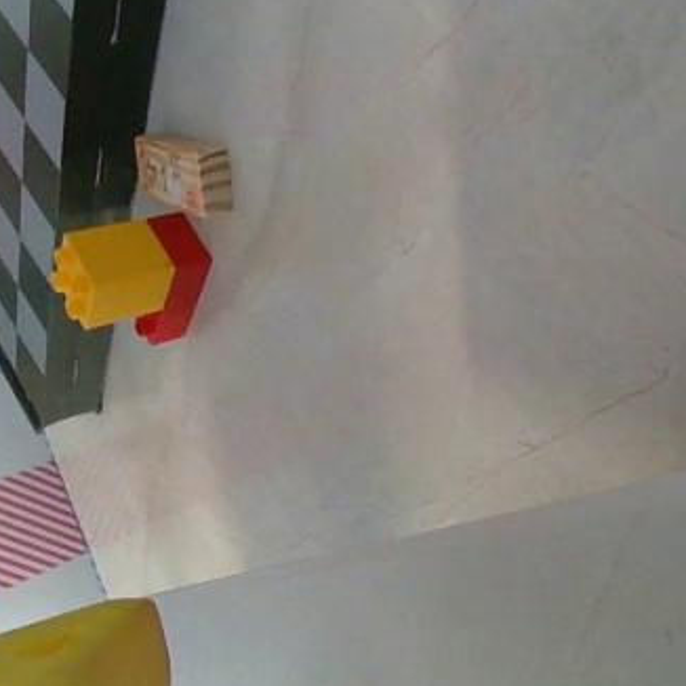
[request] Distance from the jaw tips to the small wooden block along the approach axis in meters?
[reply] About 0.281 m along the axis.
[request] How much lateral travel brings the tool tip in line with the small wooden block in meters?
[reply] Looks like 0.113 m to the left.
